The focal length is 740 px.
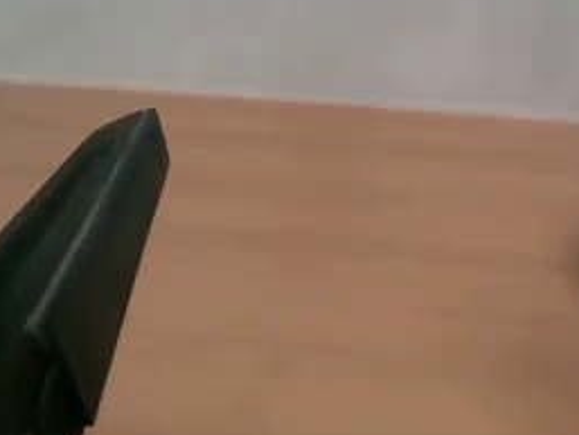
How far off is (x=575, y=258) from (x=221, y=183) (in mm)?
402

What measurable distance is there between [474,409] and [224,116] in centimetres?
57.5

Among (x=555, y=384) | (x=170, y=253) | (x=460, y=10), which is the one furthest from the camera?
(x=460, y=10)

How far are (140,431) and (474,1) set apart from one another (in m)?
0.680

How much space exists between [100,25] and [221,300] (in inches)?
20.61

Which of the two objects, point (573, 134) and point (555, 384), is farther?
point (573, 134)

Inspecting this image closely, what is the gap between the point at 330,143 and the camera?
3.137ft

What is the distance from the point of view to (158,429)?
0.574 metres

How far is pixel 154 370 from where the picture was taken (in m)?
0.624

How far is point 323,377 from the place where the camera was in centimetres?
61.5

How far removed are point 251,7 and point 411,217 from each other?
385 mm

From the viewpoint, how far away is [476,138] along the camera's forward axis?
38.59 inches

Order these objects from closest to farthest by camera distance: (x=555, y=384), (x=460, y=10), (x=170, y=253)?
(x=555, y=384) → (x=170, y=253) → (x=460, y=10)

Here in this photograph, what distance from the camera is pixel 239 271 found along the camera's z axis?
73.0 cm

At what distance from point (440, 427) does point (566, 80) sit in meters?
0.622

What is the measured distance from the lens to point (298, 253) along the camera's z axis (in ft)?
2.477

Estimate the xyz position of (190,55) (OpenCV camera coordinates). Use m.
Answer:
(-0.136, -0.228, 1.047)

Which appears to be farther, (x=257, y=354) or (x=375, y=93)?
(x=375, y=93)

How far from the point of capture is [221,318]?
2.212ft

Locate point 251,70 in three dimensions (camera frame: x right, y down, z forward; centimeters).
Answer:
(-5.2, -20.8, 104.9)

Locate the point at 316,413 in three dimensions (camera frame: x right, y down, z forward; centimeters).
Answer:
(2.3, 15.0, 58.4)

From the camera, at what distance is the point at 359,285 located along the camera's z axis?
713mm

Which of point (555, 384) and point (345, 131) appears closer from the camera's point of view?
point (555, 384)
